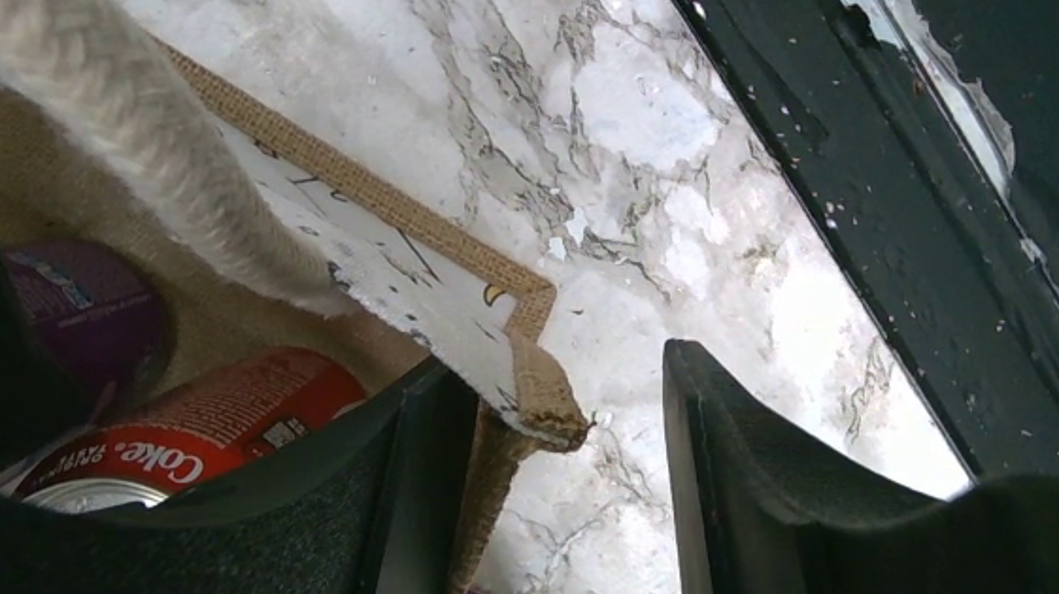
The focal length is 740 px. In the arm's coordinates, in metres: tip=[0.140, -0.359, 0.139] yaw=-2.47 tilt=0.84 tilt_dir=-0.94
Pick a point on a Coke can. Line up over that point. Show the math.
Coke can: at (202, 408)
Going straight down, the gripper lands at: (566, 306)
Error right in the image ≈ -0.088 m
Error up in the image ≈ -0.017 m
Image right, in the arm's axes = (cos(yaw), sin(yaw)) = (cos(-2.47), sin(-2.47)) = (-0.783, -0.622)
Image up, in the arm's axes = (-sin(yaw), cos(yaw)) = (0.622, -0.783)
Move = error right × image right + error up × image up = -0.088 × (-0.783, -0.622) + (-0.017) × (0.622, -0.783) = (0.058, 0.068) m
Goal = tip + move = (0.140, -0.359) + (0.058, 0.068) = (0.198, -0.291) m
Length of the move = √(0.058² + 0.068²) = 0.089 m
Already lined up (within 0.02 m)? 0.089 ≥ 0.02, so no
